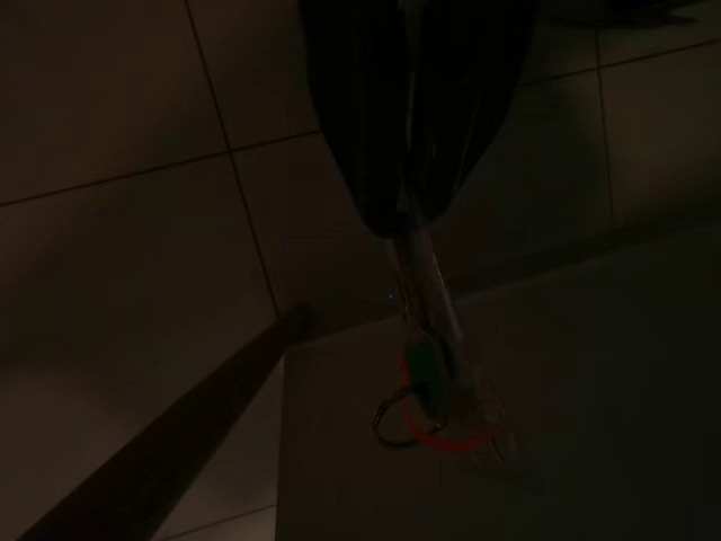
Measured in 3D, the distance from point (416, 230) to point (446, 422) is 4 cm.
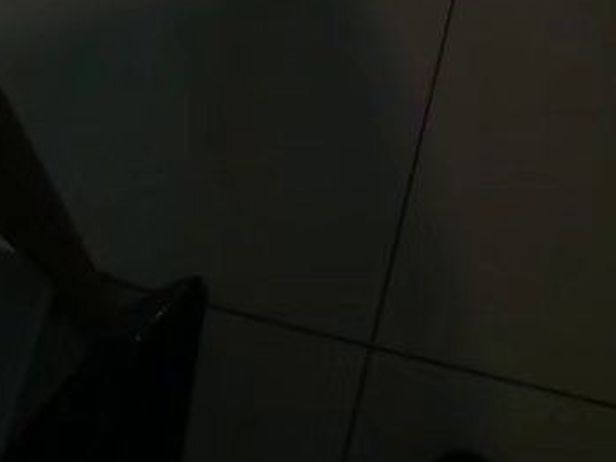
Measured in 3D, the distance from point (413, 262) to point (425, 215) is 5 cm.
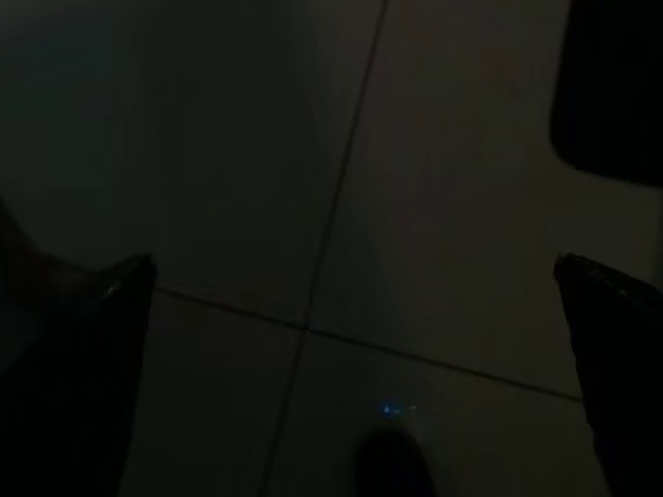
Measured in 3D, the distance from point (288, 441) to point (343, 184) is 27 cm.
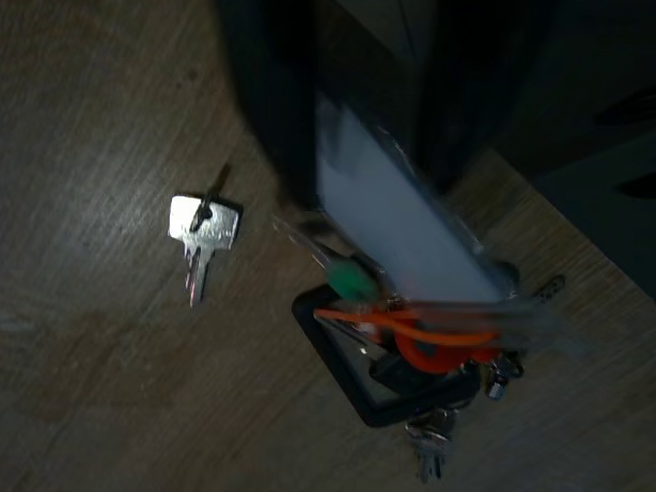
Measured in 3D, the distance from point (403, 401) to point (95, 463) is 17 cm.
